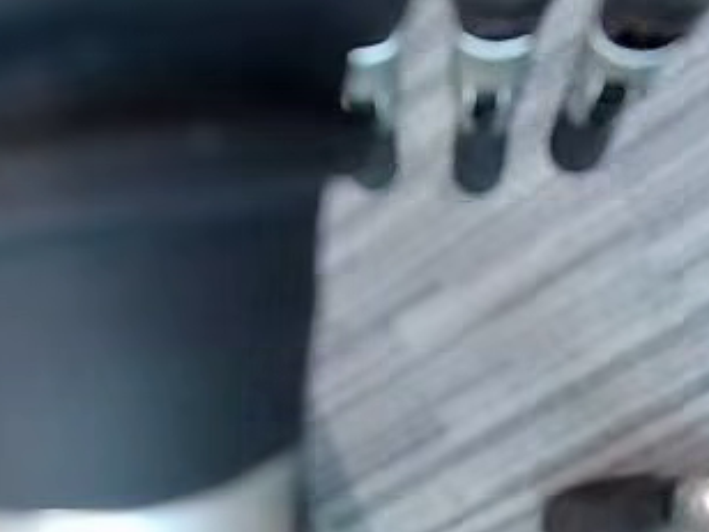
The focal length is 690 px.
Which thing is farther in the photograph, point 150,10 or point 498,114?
point 498,114

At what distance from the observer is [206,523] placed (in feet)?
0.205

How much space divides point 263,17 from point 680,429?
552 mm

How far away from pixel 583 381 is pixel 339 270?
265 mm

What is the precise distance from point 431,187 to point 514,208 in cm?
8.8

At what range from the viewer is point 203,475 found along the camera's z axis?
0.201 ft

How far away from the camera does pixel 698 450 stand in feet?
1.671

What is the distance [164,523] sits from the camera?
2.42 inches

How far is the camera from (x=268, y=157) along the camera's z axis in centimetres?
5.5

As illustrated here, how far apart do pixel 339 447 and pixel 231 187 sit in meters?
0.615

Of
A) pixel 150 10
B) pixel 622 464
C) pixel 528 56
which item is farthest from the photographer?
pixel 622 464

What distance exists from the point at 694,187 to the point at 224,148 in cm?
59.6

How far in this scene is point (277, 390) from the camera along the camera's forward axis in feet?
0.210

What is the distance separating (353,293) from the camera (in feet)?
2.258

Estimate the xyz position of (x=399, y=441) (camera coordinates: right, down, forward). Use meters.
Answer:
(0.040, 0.159, 0.617)

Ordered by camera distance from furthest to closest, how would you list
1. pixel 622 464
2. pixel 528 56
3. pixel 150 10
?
pixel 622 464
pixel 528 56
pixel 150 10

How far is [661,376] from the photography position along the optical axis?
536 millimetres

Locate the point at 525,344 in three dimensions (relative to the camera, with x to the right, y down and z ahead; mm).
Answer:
(148, 68, 591)

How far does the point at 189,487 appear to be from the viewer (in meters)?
0.061

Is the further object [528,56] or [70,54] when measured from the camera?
[528,56]

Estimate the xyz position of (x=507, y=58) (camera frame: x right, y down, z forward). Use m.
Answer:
(0.027, -0.036, 0.125)

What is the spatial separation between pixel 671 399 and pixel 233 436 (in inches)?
21.29

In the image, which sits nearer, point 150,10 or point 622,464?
point 150,10
